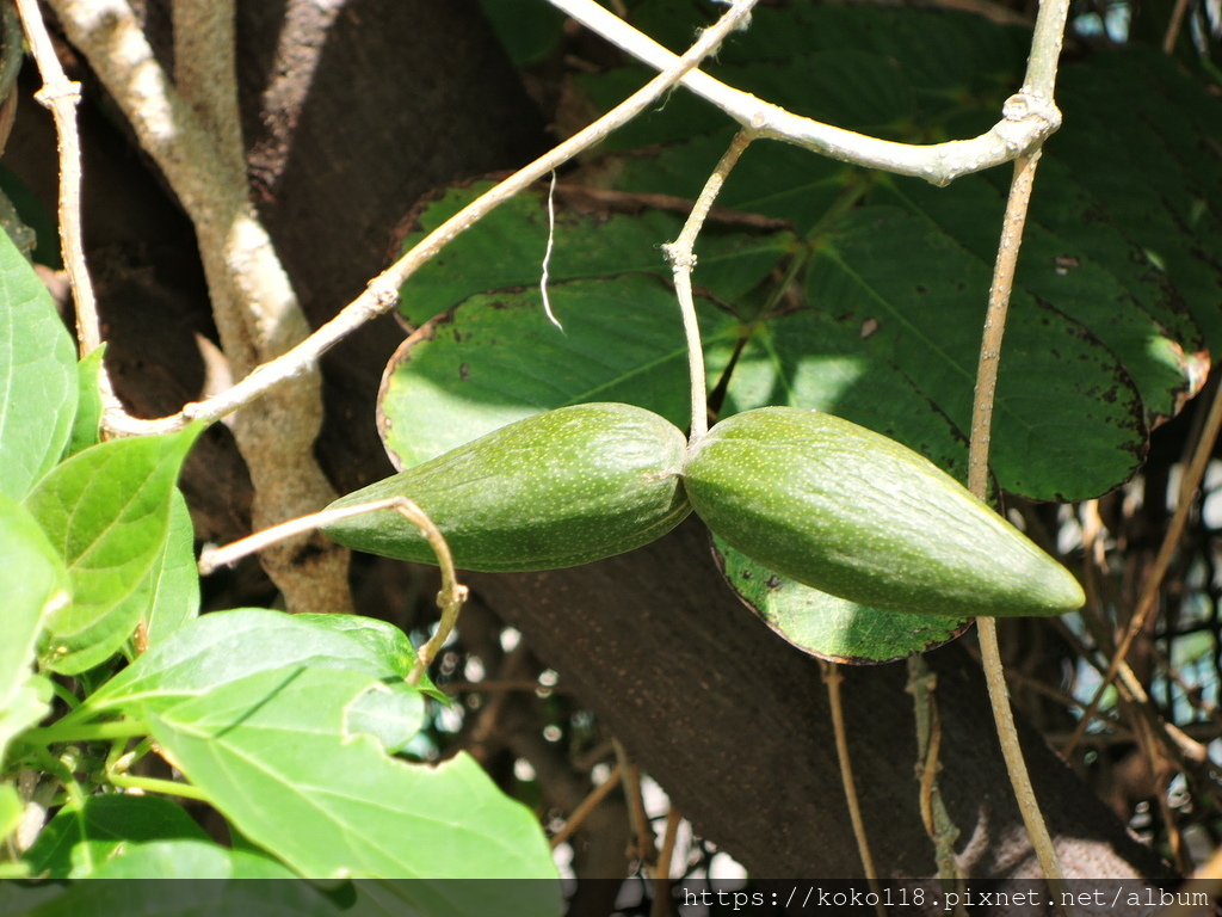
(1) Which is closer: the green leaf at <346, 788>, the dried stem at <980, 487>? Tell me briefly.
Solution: The green leaf.
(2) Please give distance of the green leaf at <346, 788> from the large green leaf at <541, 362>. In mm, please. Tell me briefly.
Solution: Just about 131 millimetres.
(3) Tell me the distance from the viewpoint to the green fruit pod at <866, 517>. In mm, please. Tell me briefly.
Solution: Maybe 261 millimetres.
